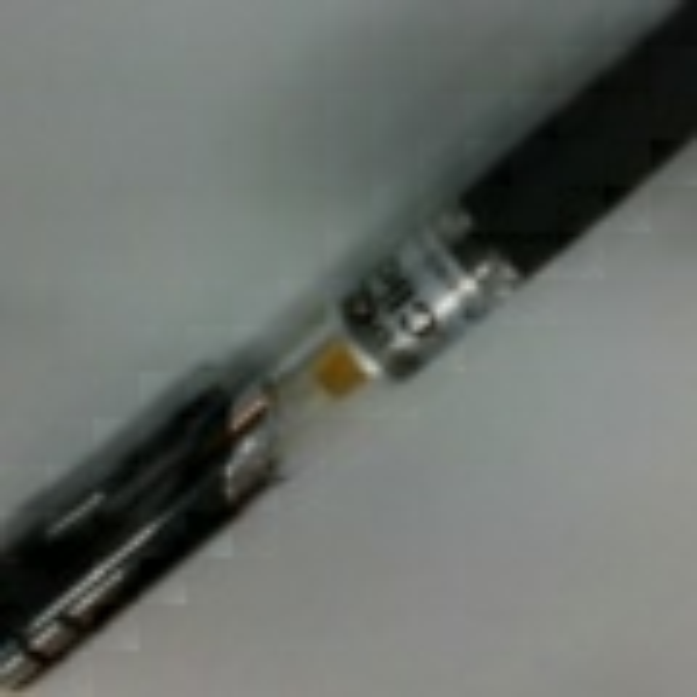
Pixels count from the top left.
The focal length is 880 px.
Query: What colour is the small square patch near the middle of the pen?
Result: The small square patch is orange-brown.
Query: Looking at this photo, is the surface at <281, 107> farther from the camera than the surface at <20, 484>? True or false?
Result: false
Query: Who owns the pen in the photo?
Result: I can't tell from the photo who owns the pen.
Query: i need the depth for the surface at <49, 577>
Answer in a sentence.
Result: The range from the camera to the surface at <49, 577> is 4.4 in.
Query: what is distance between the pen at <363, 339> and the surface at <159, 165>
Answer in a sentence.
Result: The surface at <159, 165> lies at a distance from the pen at <363, 339> of about 1.2 in.
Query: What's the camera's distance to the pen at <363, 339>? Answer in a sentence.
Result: The pen at <363, 339> lies at roughly 3.7 in from the camera.
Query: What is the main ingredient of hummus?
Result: Chickpeas.
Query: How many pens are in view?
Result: Just one.
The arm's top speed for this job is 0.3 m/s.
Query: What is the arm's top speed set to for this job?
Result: The arm's top speed is set to 0.3 m/s.
